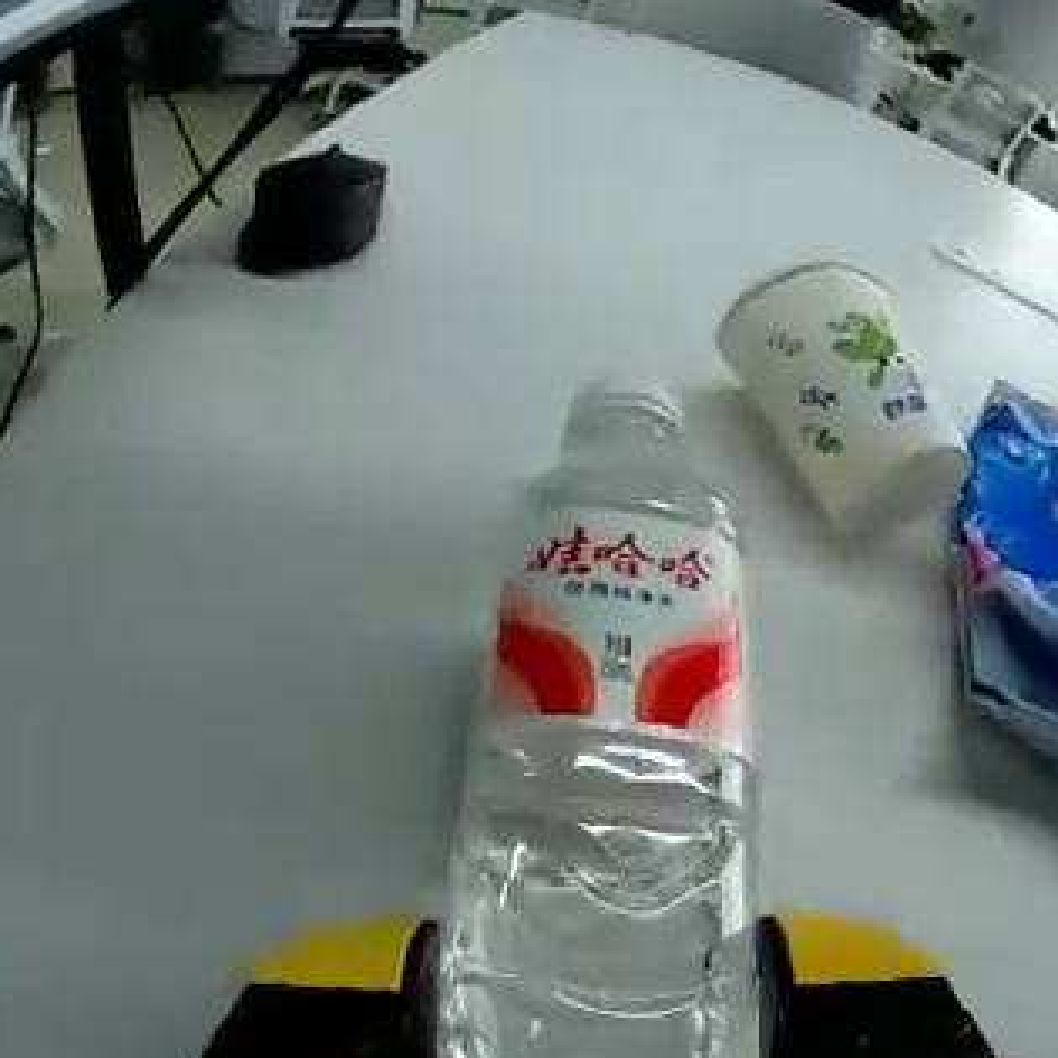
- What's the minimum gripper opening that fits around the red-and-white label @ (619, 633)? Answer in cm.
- About 4.4 centimetres.
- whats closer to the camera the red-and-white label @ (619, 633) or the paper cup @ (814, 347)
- The red-and-white label.
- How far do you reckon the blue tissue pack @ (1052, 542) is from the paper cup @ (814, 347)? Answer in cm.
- About 12.2 centimetres.
